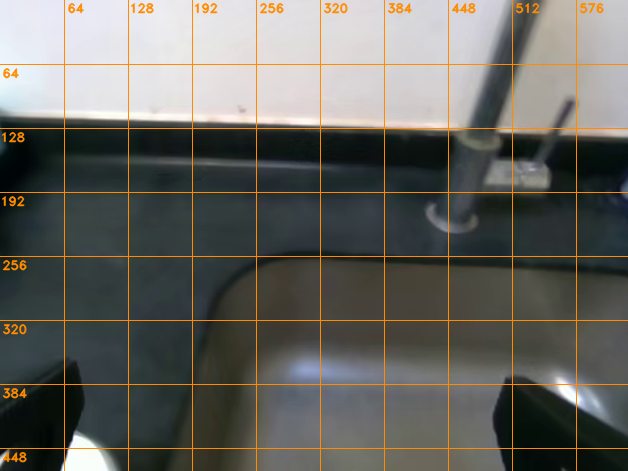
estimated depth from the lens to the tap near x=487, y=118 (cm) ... 36.0
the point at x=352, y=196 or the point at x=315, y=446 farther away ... point at x=352, y=196
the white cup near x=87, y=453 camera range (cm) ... 26.8
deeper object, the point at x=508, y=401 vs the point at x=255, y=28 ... point at x=255, y=28
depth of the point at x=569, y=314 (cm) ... 43.8
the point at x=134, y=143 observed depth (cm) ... 48.5
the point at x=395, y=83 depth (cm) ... 44.4
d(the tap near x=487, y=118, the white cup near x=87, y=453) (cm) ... 38.6
